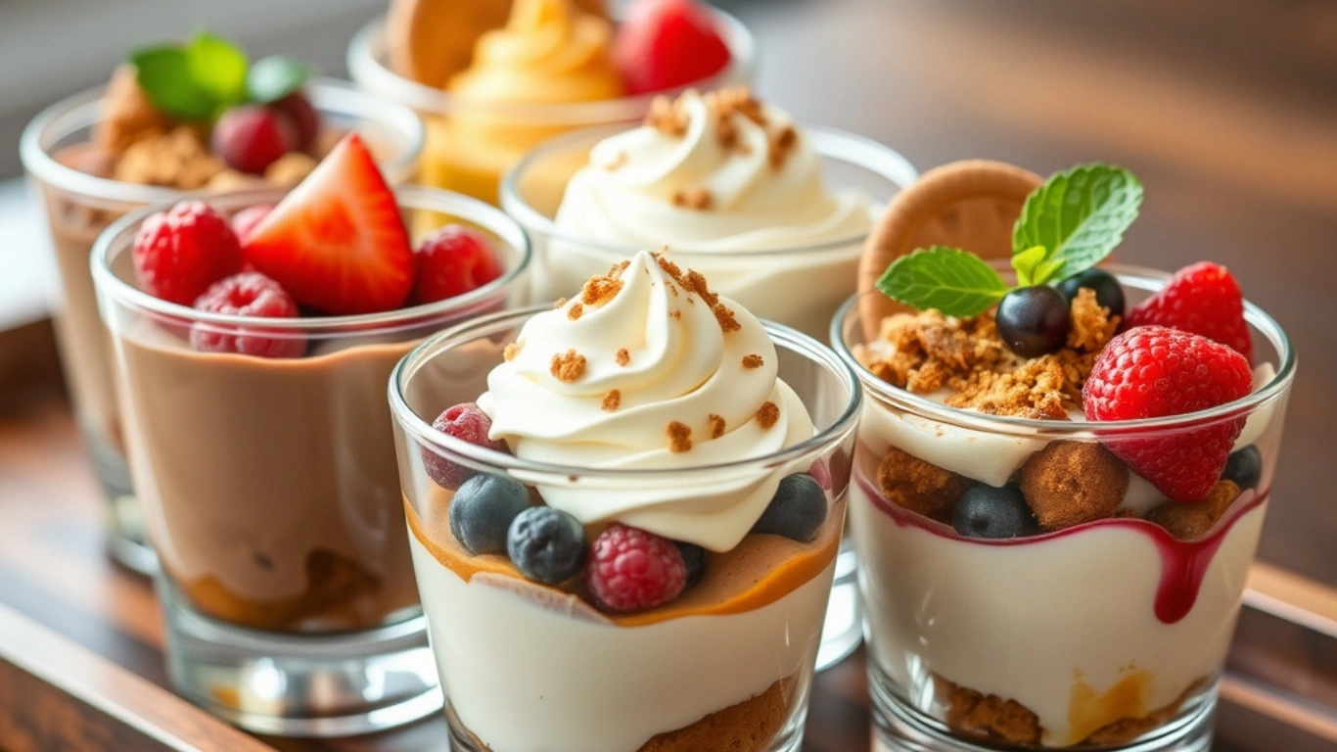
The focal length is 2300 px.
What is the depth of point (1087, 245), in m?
0.380
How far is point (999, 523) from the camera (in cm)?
35.2
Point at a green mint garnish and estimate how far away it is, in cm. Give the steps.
Location: (1037, 245)
Opposite edges: (894, 299), (1139, 192)
Apparent size = √((1139 - 894)² + (299 - 192)²) = 267 px
True size ≈ 4.4 cm
Distance = focal length × true size / apparent size = 2300 × 4.4 / 267 = 37.9 cm
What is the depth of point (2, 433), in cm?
49.7
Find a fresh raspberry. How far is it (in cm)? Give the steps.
Location: (1169, 394)
Opposite edges: (1134, 329), (1209, 490)
Apparent size = √((1209 - 1134)² + (490 - 329)²) = 178 px
True size ≈ 2.7 cm
Distance = focal length × true size / apparent size = 2300 × 2.7 / 178 = 34.9 cm
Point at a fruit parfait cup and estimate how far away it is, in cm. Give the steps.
Location: (291, 434)
Opposite edges: (274, 733), (333, 150)
Apparent size = √((333 - 274)² + (733 - 150)²) = 586 px
True size ≈ 10.0 cm
Distance = focal length × true size / apparent size = 2300 × 10.0 / 586 = 39.2 cm
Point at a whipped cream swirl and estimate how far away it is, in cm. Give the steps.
Location: (650, 404)
Opposite edges: (516, 340), (800, 468)
Apparent size = √((800 - 516)² + (468 - 340)²) = 312 px
True size ≈ 4.6 cm
Distance = focal length × true size / apparent size = 2300 × 4.6 / 312 = 33.9 cm
